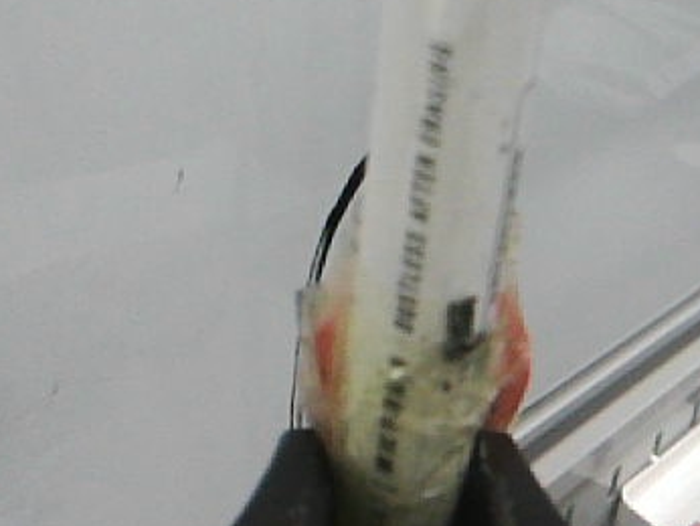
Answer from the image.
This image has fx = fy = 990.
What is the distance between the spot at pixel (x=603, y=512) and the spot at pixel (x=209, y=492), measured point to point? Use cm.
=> 31.6 centimeters
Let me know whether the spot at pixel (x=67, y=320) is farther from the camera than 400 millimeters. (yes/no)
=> no
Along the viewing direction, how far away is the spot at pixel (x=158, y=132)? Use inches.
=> 8.7 inches
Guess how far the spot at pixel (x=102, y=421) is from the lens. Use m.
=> 0.248 meters
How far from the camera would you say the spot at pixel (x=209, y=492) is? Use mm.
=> 290 millimeters
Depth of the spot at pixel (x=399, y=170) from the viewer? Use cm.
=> 9.1 centimeters
